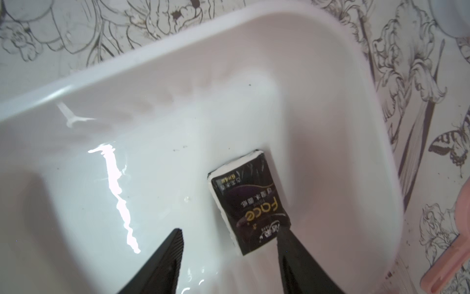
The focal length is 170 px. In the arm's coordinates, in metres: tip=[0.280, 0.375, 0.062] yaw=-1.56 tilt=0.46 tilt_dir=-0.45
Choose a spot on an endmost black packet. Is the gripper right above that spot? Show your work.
Endmost black packet: at (242, 187)
Spot straight below the gripper: (224, 215)
Error right in the image ≈ 0.013 m
Error up in the image ≈ 0.020 m
Image right, in the arm's axes = (cos(yaw), sin(yaw)) = (cos(-1.56), sin(-1.56)) = (0.011, -1.000)
Image up, in the arm's axes = (-sin(yaw), cos(yaw)) = (1.000, 0.011)
Move = error right · image right + error up · image up = 0.013 · (0.011, -1.000) + 0.020 · (1.000, 0.011) = (0.020, -0.013) m
New position = tip + move = (0.280, 0.375) + (0.020, -0.013) = (0.300, 0.362) m
Distance to move = √(0.020² + (-0.013)²) = 0.024 m
Lined up (within 0.02 m)? 0.024 ≥ 0.02, so no
